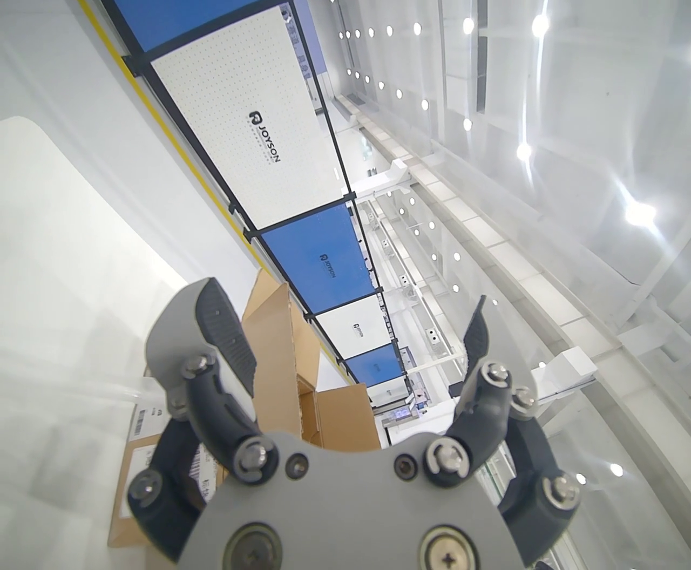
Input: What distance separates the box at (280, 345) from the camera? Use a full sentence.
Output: The z-distance from the camera to the box at (280, 345) is 28.5cm.
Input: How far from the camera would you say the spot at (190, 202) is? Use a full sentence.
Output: From where the picture was taken, the spot at (190, 202) is about 184.7cm away.
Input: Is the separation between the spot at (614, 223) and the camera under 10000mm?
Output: Yes
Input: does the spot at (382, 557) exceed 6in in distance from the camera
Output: No
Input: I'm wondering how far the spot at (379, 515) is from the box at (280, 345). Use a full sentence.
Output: The estimated distance from the spot at (379, 515) to the box at (280, 345) is 23.2cm.
